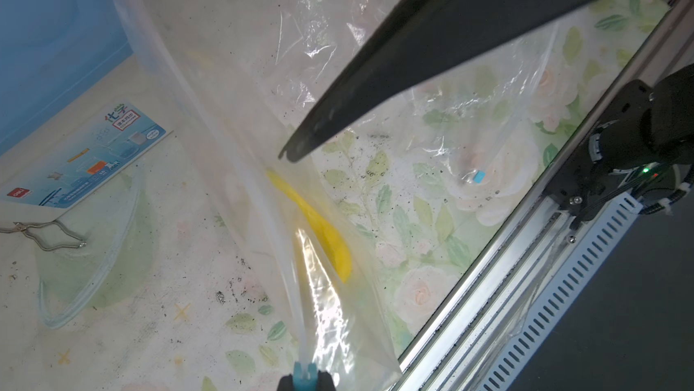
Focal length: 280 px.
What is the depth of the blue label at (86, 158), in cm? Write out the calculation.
Real size ≈ 18.3 cm
Opposite edges: (26, 203), (146, 115)
Size in pixels = sqrt((146 - 26)^2 + (203 - 115)^2) = 149 px
Depth = focal length * real size / size in pixels = 280 * 18.3 / 149 = 34.4 cm
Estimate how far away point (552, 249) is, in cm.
38.5
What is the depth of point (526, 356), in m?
0.38
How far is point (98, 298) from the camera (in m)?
0.41
